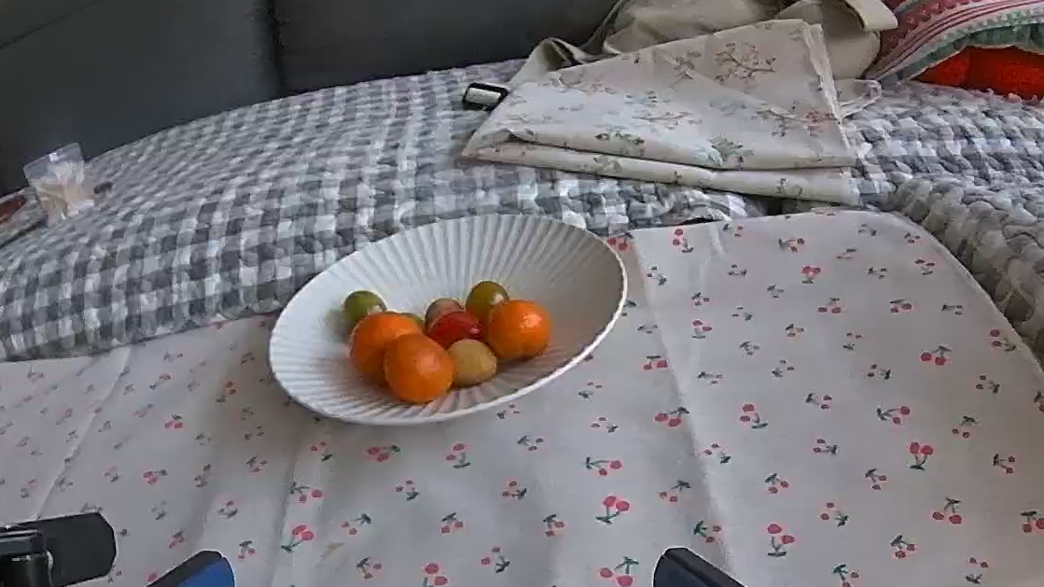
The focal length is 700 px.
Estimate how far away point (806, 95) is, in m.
0.49
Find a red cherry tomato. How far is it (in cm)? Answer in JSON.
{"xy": [456, 324], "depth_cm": 40.1}
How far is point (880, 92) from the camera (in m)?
0.48
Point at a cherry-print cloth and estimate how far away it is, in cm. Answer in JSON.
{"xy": [804, 399], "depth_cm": 33.0}
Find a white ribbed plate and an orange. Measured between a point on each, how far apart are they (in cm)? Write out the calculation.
White ribbed plate: pixel (545, 260), depth ≈ 44.8 cm
Orange: pixel (415, 366), depth ≈ 35.0 cm
Gap across the image ≈ 10.8 cm
Depth gap = 44.8 - 35.0 = 9.8 cm
Distance = sqrt(gap across the image^2 + depth gap^2) = sqrt(10.8^2 + 9.8^2) = 14.6 cm
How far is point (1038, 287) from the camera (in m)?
0.28
